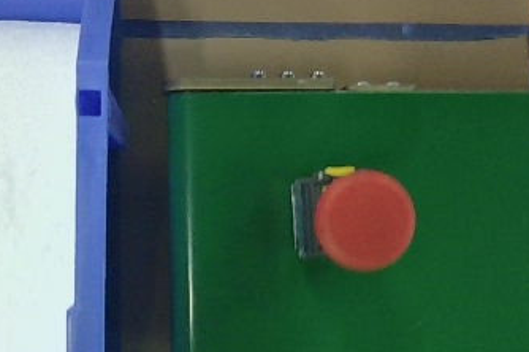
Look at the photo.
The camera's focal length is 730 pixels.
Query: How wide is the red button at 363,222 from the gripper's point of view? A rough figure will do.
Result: 0.04 metres.
